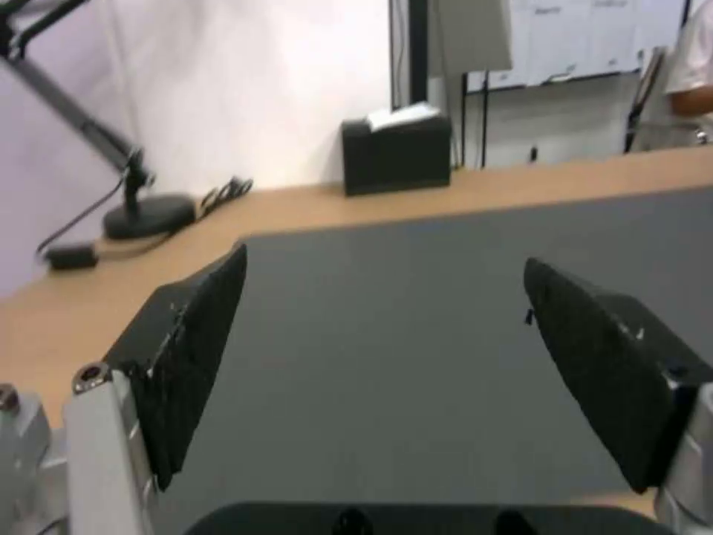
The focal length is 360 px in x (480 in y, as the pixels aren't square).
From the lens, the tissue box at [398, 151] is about 66.0 cm away.
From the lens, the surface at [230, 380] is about 28.8 cm away.
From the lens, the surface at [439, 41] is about 188.4 cm away.
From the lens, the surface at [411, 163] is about 66.7 cm away.
